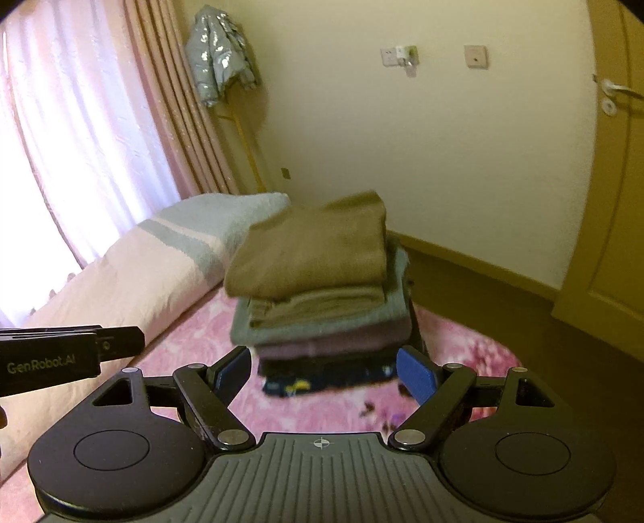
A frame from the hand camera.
Give the depth of the point at 95,398 relative to the camera.

Around 2.5 inches.

Give the depth of the point at 502,183 relative to the camera.

Around 42.6 inches.

Give the depth of the point at 191,87 relative to the camera.

Around 57.6 inches.

Give the depth of the point at 316,193 relative to the camera.

Around 81.2 inches.

Give the depth of the point at 345,405 relative to the camera.

Around 19.2 inches.

